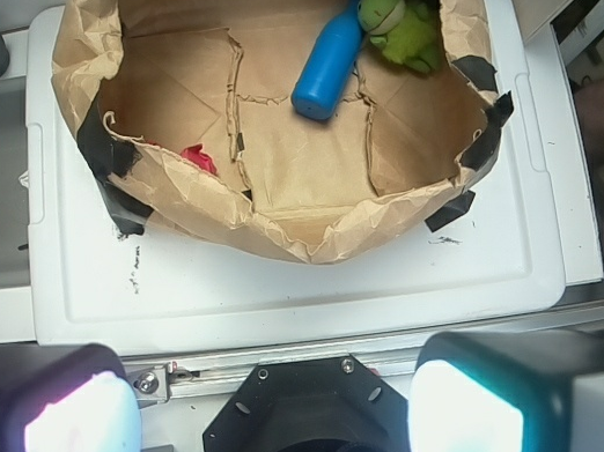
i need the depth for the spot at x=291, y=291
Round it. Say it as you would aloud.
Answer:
Twenty-nine centimetres.
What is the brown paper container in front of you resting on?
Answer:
It is resting on a white plastic surface that looks like a bin lid.
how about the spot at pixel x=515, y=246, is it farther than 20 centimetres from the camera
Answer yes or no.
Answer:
Yes.
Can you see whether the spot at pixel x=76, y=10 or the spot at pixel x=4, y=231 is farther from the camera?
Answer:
The spot at pixel x=4, y=231.
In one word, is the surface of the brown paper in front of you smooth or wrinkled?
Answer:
Wrinkled
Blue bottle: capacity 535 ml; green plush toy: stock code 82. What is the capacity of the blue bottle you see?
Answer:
The blue bottle has a capacity of 535 ml.
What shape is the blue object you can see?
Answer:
It is a long cylinder, like a bottle.
